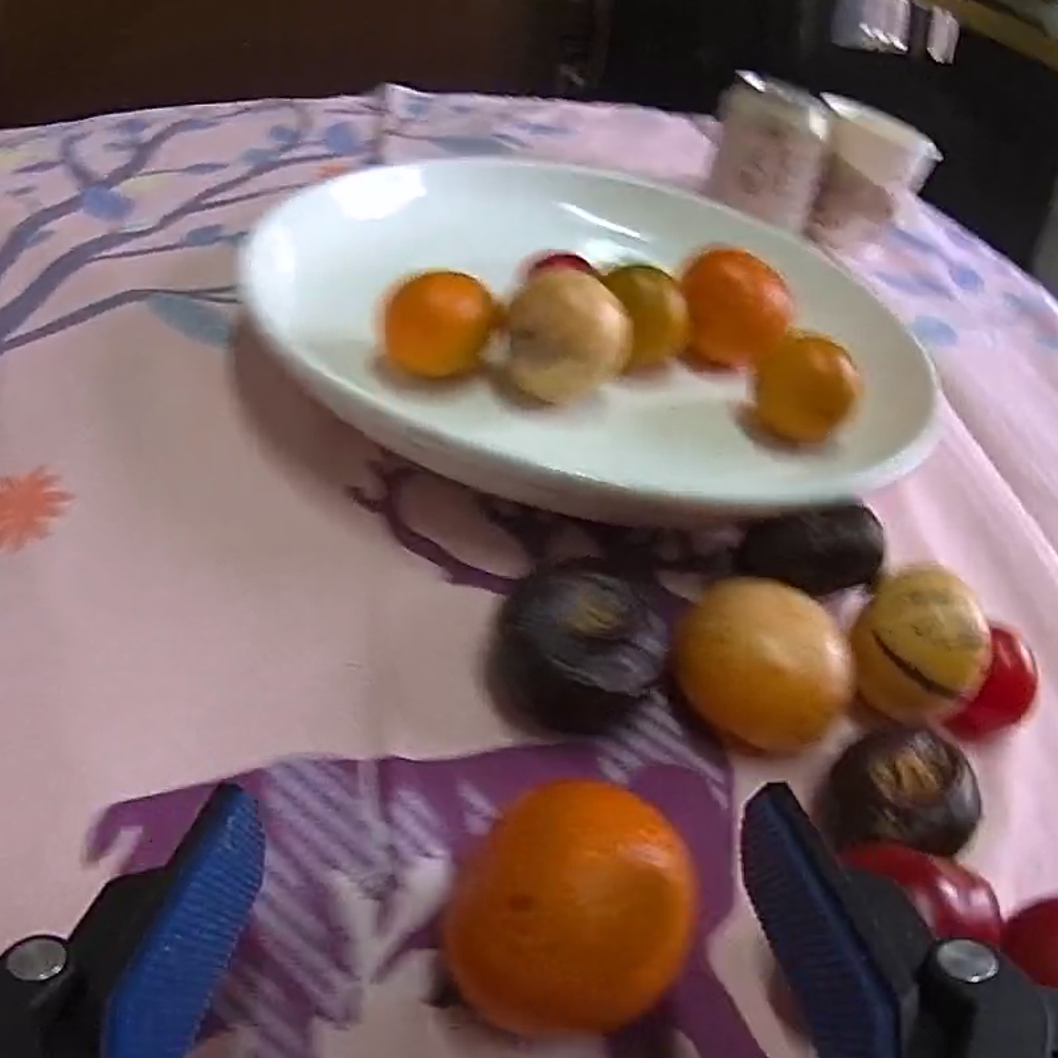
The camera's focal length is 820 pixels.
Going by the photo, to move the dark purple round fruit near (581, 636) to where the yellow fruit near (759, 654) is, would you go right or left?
right
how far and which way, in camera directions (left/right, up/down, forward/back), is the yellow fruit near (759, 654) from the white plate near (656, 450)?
right: 0.9 cm, down: 5.8 cm, back: 7.5 cm
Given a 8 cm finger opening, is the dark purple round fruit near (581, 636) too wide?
no
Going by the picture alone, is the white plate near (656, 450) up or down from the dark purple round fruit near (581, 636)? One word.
up
